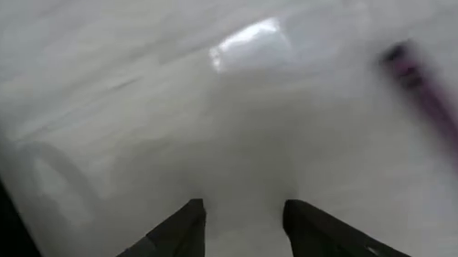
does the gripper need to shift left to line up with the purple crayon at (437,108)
No

